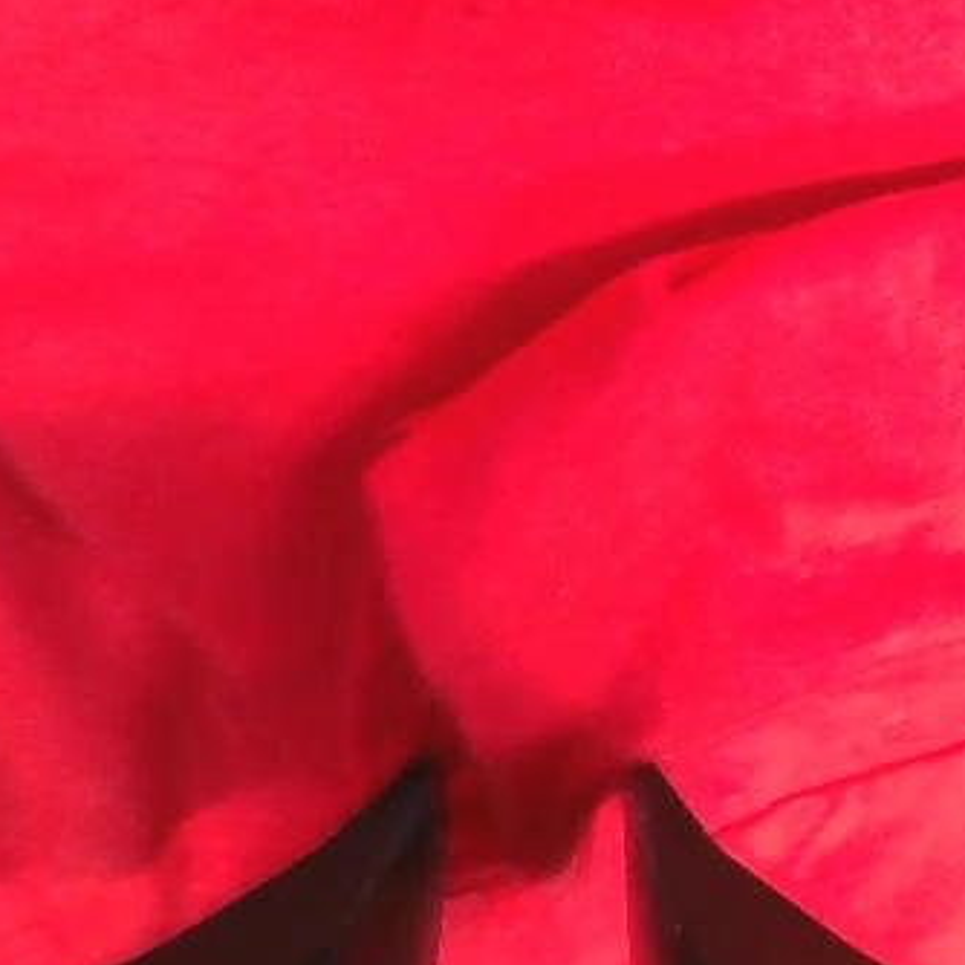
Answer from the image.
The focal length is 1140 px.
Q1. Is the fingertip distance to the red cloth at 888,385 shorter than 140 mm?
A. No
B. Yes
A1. B

